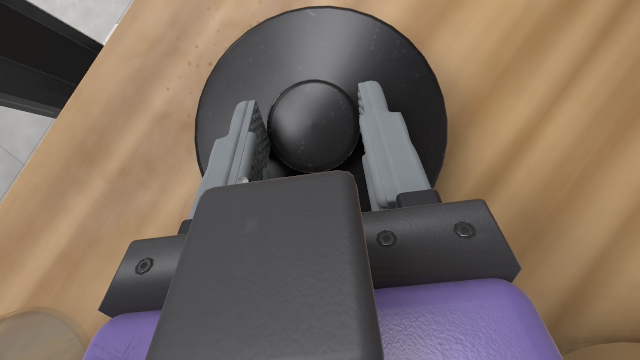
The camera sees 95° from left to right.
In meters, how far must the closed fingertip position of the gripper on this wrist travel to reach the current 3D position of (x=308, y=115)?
0.002

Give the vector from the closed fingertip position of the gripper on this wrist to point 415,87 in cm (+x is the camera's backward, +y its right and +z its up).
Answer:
(-0.8, 5.7, 1.7)

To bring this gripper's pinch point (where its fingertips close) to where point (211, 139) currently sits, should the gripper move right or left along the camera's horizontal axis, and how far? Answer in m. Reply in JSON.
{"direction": "left", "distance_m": 0.059}

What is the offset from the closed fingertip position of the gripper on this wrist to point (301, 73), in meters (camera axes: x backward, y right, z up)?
(-0.013, -0.006, 0.026)

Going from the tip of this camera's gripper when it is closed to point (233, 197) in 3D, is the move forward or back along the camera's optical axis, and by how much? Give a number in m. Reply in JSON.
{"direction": "back", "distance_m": 0.099}

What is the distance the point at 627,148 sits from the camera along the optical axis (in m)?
0.193

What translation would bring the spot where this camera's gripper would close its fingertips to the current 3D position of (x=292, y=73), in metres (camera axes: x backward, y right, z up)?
(-0.014, -0.011, 0.027)

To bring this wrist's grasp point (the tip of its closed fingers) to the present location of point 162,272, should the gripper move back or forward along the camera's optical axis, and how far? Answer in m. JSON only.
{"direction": "back", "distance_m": 0.082}

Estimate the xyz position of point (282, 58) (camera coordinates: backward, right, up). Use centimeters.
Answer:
(-17.0, -2.2, 7.0)

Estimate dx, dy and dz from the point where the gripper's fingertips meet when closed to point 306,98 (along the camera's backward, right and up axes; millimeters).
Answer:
(0, -2, 8)

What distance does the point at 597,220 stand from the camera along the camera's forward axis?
19.3cm

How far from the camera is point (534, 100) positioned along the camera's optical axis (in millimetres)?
199

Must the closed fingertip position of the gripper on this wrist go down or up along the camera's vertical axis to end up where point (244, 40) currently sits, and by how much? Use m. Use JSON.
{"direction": "up", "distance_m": 0.048}

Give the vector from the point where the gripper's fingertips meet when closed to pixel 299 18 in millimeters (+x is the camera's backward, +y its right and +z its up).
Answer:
(-16, -7, 59)

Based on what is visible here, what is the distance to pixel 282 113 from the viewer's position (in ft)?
0.510

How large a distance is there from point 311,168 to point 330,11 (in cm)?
9.2

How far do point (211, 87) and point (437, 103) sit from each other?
0.130m

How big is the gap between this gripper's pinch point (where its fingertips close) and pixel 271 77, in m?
0.037

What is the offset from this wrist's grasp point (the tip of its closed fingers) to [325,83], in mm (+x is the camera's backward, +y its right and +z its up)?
(0, 8, 16)
